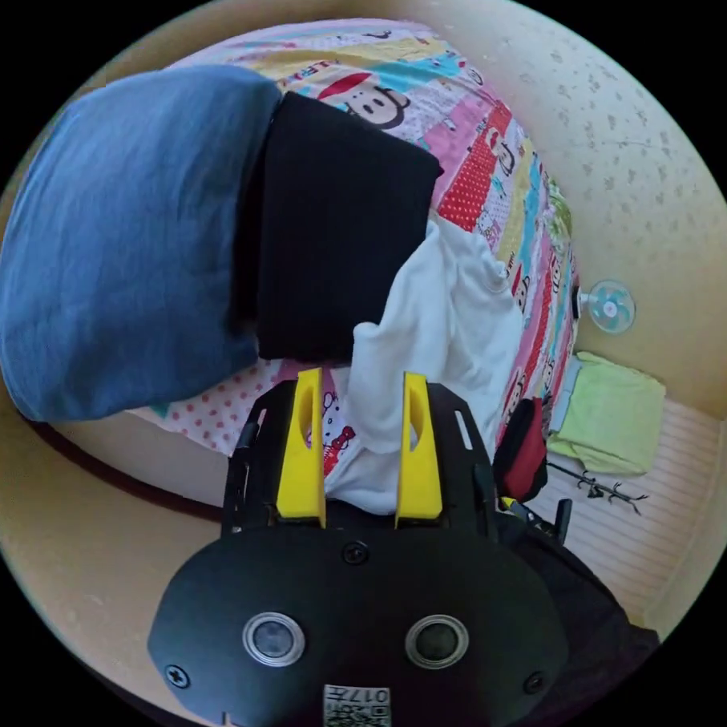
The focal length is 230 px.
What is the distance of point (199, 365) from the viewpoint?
0.161m

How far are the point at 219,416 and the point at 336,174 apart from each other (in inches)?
10.90

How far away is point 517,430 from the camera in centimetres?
67.9

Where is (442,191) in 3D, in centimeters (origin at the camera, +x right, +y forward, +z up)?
(15.1, 35.1, 33.8)

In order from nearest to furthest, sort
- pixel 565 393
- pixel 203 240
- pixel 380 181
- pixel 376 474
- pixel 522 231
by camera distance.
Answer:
1. pixel 203 240
2. pixel 380 181
3. pixel 376 474
4. pixel 522 231
5. pixel 565 393

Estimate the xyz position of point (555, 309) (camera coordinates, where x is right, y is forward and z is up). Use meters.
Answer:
(0.921, 0.830, 0.272)

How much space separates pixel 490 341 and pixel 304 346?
0.463 m

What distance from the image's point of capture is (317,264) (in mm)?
176

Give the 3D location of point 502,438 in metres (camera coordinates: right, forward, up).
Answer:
(0.503, 0.689, -0.266)

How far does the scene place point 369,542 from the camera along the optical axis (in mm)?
46

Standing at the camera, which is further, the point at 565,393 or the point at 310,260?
the point at 565,393

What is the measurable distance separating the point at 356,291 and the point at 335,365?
107mm

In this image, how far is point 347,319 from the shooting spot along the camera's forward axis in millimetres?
202

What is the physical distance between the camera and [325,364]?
0.276 meters

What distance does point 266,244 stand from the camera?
0.497ft

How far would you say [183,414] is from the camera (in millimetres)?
193

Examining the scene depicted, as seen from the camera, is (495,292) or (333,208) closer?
(333,208)

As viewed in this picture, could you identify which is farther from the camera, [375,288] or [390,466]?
[390,466]

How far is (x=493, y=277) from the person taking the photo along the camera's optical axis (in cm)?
43.5

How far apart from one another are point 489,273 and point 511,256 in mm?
203

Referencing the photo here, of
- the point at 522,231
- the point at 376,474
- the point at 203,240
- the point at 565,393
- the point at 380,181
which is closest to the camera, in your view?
the point at 203,240

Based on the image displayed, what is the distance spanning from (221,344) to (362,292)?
0.134 metres

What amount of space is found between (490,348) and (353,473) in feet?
1.369
